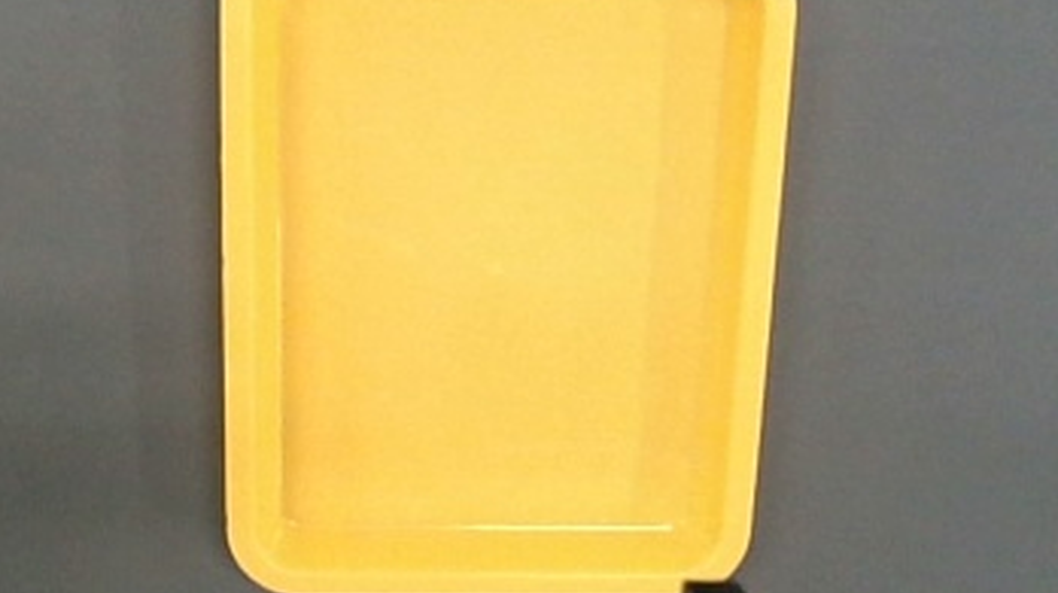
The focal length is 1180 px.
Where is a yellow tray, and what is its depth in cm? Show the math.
Location: (506, 266)
Endpoints: (224, 260), (777, 264)
Apparent size = sqrt((777 - 224)^2 + (264 - 260)^2) = 553 px
Physical size: about 26.7 cm
Distance = focal length * physical size / apparent size = 1180 * 26.7 / 553 = 57.0 cm
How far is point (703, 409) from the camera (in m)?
0.61
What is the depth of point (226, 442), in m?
0.59
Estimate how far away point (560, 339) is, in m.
0.60
